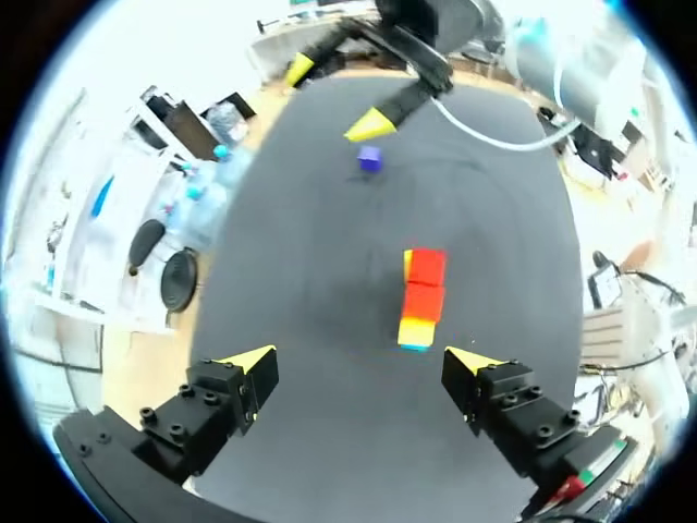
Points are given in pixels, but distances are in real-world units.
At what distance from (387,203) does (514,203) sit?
0.23 meters

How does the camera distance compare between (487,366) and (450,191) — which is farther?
(450,191)

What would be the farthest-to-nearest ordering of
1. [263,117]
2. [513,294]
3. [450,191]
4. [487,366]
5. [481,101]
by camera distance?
[263,117] → [481,101] → [450,191] → [513,294] → [487,366]

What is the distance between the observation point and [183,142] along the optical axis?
3.582ft

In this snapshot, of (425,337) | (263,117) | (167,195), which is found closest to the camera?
(425,337)

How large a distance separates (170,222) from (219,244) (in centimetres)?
98.2

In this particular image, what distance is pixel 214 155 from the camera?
4.685 ft

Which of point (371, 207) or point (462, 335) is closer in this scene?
point (462, 335)

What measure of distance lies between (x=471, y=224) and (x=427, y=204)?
0.08 m

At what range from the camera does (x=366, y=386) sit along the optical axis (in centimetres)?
27.5

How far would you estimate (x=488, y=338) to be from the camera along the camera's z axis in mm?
266

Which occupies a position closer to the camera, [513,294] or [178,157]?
[513,294]

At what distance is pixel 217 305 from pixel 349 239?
257 millimetres

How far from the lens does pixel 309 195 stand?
0.38 metres

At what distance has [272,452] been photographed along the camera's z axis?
0.25m

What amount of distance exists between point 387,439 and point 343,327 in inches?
6.85

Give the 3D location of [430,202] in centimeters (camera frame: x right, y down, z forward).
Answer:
(11.3, -10.1, 33.9)

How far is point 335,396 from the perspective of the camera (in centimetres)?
27.5

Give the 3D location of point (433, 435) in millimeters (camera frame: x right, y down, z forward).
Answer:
(102, 229, 237)

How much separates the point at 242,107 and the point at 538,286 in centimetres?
229.6

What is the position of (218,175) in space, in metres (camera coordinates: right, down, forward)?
(-0.772, -0.496, 1.017)

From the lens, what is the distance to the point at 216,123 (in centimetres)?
133.3

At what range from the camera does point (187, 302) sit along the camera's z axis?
2.763 ft
